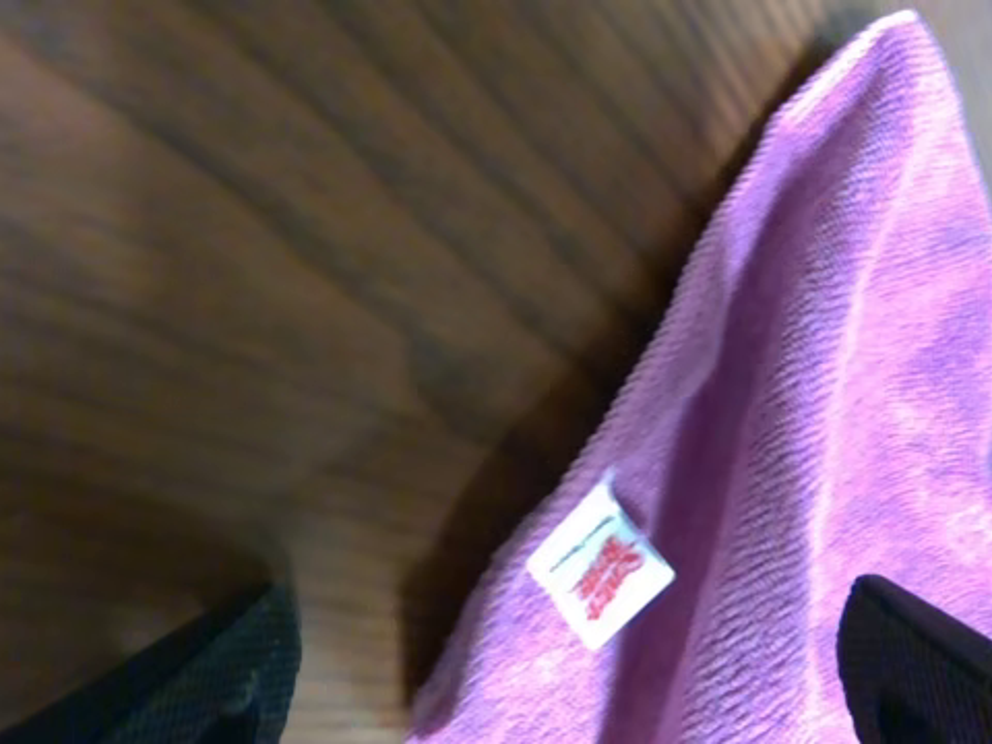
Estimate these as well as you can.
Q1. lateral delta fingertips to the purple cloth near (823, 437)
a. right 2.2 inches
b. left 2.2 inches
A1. a.

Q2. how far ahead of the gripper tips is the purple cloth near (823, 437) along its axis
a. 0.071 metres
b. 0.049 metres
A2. b.

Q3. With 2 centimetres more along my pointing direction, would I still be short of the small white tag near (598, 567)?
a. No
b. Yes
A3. b.

